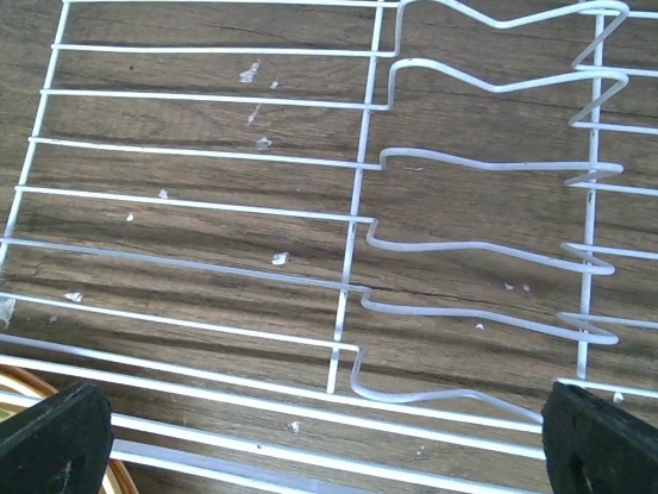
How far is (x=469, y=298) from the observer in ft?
0.773

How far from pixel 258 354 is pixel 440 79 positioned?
18.0 cm

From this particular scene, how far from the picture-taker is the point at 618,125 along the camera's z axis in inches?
9.65

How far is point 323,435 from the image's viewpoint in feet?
0.755

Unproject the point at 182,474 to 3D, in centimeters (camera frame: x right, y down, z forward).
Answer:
(-7.4, 11.5, 23.2)

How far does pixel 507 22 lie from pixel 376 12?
7.3 cm

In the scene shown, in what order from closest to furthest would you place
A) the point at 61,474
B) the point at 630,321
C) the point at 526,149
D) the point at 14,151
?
the point at 61,474 < the point at 630,321 < the point at 526,149 < the point at 14,151

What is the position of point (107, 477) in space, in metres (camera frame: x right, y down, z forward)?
(-0.094, 0.098, 0.194)

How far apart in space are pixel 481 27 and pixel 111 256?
245 millimetres

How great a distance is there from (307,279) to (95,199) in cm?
13.3

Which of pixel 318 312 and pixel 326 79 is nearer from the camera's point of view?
pixel 318 312

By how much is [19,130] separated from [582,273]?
329 mm

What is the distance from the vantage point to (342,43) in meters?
0.268

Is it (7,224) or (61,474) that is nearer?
(61,474)

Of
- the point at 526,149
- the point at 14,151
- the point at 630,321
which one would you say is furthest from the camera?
the point at 14,151

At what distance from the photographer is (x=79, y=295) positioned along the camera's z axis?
25.5 cm

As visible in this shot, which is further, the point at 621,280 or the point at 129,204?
the point at 129,204

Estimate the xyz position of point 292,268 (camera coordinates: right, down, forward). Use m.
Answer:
(-0.020, 0.011, 0.247)

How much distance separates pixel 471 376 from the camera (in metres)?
0.229

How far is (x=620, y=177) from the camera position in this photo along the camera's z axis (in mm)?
240

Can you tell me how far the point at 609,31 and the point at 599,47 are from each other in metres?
0.015

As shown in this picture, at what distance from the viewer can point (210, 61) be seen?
0.898ft

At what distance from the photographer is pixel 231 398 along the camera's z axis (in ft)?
0.759
